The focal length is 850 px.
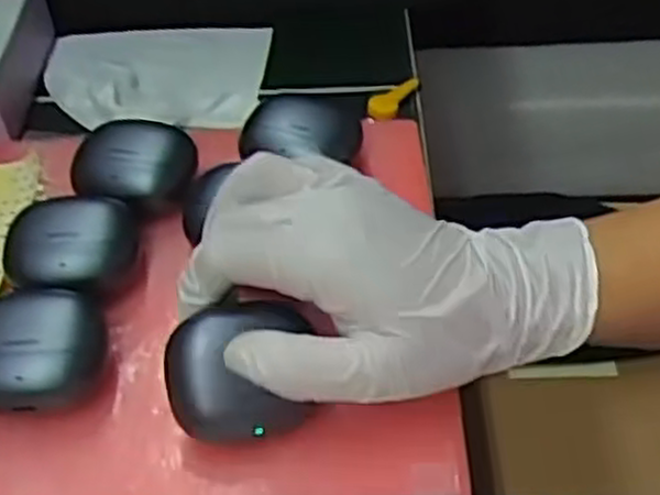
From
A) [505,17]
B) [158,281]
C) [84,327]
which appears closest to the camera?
[84,327]

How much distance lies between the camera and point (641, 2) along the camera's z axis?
0.928m

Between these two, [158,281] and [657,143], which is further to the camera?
[657,143]

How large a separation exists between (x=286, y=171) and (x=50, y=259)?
0.353 feet

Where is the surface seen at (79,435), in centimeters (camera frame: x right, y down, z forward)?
(-9.6, 7.2, 32.6)

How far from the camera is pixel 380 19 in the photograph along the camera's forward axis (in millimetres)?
537

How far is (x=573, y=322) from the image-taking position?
317 millimetres

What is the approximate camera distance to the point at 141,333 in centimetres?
35.8

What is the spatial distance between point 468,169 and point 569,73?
0.616ft

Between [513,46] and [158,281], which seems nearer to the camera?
[158,281]

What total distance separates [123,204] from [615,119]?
2.718ft

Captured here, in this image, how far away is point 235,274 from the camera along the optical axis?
304 millimetres

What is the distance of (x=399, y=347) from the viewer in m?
0.291

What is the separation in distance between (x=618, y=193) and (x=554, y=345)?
0.904 meters

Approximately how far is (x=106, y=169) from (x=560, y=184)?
2.841 ft

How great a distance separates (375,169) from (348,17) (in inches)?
6.17

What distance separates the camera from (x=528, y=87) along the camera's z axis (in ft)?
3.358

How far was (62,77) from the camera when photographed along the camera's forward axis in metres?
0.485

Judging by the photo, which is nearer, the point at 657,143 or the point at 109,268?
the point at 109,268

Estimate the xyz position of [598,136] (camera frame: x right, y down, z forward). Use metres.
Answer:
(0.340, -0.140, 1.084)

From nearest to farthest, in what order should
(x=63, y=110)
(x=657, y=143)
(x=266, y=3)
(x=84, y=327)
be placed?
(x=84, y=327) < (x=63, y=110) < (x=266, y=3) < (x=657, y=143)

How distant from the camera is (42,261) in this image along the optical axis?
0.351m

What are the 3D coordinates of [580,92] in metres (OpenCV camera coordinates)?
(0.300, -0.185, 1.028)
